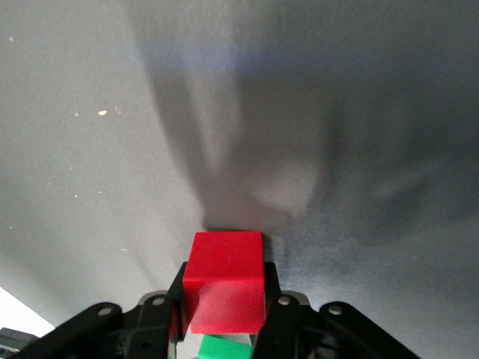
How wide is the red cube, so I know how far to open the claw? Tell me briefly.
It's about 3.5cm across.
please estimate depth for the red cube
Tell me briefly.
Approximately 12.4cm.
